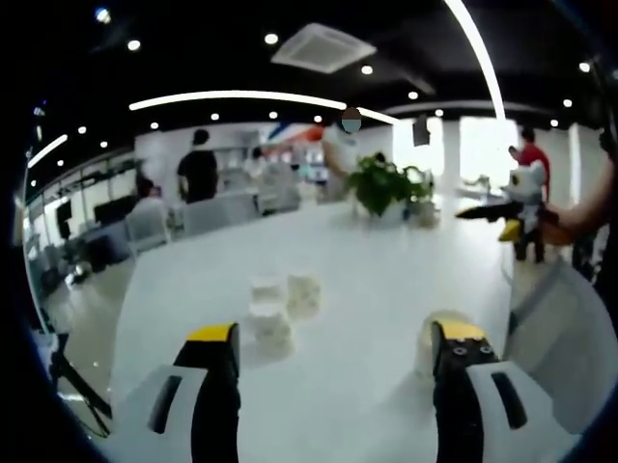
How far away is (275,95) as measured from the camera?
3.08 m

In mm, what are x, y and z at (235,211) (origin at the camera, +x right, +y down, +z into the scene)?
(-555, -150, 1104)

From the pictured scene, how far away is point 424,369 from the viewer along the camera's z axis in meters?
0.18

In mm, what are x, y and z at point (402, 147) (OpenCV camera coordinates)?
(2093, -2632, 5329)

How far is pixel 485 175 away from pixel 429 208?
184.28 inches

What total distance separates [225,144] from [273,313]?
523.0cm

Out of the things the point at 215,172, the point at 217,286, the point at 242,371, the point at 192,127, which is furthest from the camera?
the point at 192,127

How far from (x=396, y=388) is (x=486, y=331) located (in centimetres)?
21.1

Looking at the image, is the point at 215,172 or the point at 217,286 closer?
the point at 217,286

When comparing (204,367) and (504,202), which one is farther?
(504,202)

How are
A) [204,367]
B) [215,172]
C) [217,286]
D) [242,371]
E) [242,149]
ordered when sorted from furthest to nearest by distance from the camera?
[242,149] → [215,172] → [217,286] → [242,371] → [204,367]

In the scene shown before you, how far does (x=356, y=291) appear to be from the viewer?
1.497 feet

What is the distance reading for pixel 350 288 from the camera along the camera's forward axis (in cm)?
46.7

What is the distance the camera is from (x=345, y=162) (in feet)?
5.25

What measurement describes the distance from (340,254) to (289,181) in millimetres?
2107

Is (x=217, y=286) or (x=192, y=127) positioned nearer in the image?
(x=217, y=286)

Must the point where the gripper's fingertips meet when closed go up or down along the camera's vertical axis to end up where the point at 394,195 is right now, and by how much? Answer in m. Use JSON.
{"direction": "up", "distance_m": 0.229}

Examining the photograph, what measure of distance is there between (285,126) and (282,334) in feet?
19.22

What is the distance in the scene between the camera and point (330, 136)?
156.3cm

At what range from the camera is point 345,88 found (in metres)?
3.71

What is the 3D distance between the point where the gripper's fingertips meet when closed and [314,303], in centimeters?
27.1

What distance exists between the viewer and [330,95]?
13.484 feet

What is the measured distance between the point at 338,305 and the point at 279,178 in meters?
2.44

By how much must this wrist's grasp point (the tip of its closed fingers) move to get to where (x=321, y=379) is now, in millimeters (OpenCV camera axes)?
(-11, 152, 118)

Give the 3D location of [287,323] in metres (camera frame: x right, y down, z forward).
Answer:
(-0.065, 0.129, 0.285)

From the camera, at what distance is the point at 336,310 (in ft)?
1.30

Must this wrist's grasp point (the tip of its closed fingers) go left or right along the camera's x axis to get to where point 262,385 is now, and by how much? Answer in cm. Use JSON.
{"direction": "left", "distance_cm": 9.5}
